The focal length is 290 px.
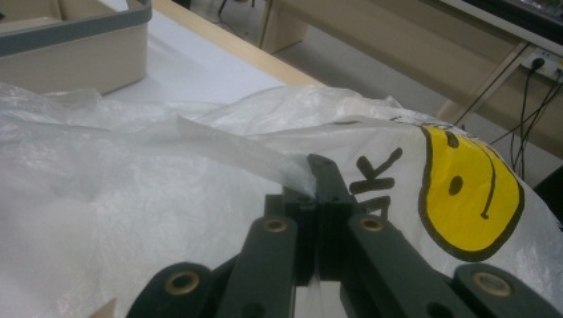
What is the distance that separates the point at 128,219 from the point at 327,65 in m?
2.02

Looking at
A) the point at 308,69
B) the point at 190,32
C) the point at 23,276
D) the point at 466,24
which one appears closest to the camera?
the point at 23,276

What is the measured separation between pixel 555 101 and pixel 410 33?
25.54 inches

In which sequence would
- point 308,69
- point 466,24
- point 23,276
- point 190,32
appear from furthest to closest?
point 308,69
point 466,24
point 190,32
point 23,276

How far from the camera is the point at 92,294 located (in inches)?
7.31

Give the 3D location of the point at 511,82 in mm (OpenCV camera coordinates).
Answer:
(1005, -334, 1247)

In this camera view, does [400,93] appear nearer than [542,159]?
No

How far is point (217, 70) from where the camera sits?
1.339 feet

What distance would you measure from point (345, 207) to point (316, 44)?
236.8 cm

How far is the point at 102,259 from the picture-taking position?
0.20 metres

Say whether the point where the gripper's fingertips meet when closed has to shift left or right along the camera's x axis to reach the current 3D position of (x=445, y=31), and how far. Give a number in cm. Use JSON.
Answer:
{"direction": "right", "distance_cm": 72.9}

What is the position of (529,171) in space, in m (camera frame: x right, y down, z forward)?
(1.134, 0.057, 1.310)

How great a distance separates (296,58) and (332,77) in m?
0.28

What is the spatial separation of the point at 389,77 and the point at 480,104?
3.078ft

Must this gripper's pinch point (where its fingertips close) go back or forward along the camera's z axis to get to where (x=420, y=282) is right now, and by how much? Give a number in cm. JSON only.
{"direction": "back", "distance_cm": 6.0}

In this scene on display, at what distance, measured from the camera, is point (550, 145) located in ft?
4.10

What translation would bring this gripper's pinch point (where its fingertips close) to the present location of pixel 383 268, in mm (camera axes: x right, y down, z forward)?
(11, 15, -57)

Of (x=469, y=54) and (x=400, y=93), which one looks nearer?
(x=469, y=54)

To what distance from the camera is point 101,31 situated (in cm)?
26.1

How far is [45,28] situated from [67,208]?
0.14 meters

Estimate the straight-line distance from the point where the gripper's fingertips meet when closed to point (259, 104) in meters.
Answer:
0.16

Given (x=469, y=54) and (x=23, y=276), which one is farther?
(x=469, y=54)

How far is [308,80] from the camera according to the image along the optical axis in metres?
0.50

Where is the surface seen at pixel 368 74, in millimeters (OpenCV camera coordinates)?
(648, -627, 2139)

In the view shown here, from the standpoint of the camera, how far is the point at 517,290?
0.173 feet

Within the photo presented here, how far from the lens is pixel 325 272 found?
7.8 cm

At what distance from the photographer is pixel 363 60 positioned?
2291 millimetres
